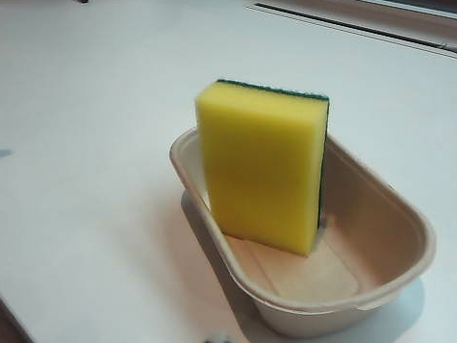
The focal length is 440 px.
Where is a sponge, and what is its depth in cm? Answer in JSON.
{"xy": [262, 133], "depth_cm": 23.6}
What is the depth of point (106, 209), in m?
0.33
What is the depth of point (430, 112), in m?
0.45
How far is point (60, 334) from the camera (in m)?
0.24
